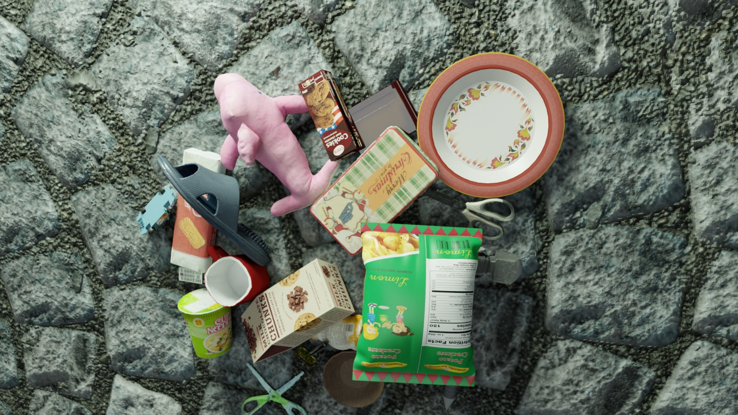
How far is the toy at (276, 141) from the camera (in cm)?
87.7
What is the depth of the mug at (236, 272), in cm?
94.9
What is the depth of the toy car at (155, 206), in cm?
98.9
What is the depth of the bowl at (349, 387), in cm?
99.4
